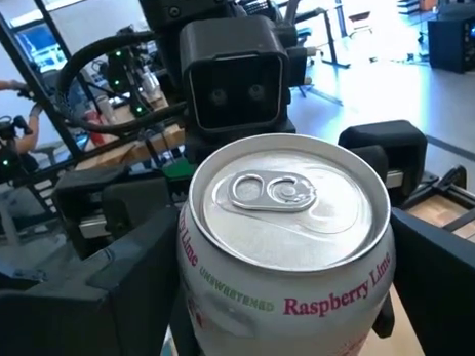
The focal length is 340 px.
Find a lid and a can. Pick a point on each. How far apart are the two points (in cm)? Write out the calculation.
Lid: pixel (289, 208), depth ≈ 8.6 cm
Can: pixel (285, 237), depth ≈ 8.1 cm
Offset in the image plane ≈ 0.7 cm
Depth offset = 8.6 − 8.1 = 0.5 cm
Straight-line distance = √(offset in the image plane² + depth offset²) = √(0.7² + 0.5²) = 0.9 cm
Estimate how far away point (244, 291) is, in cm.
7.6
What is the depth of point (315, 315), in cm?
7.5
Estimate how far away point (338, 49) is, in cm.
465.9
